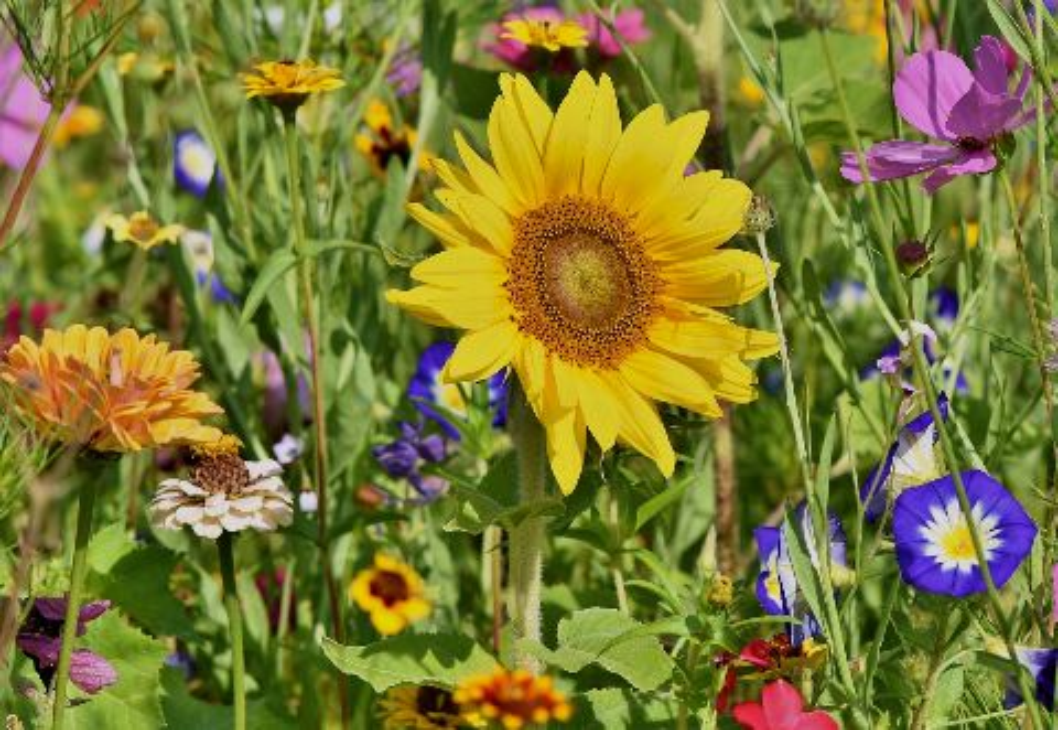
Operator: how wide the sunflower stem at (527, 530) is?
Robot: 1.0 centimetres.
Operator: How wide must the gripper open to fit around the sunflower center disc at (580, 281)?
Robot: 5.4 centimetres.
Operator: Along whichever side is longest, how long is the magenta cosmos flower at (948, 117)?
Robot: 6.4 centimetres.
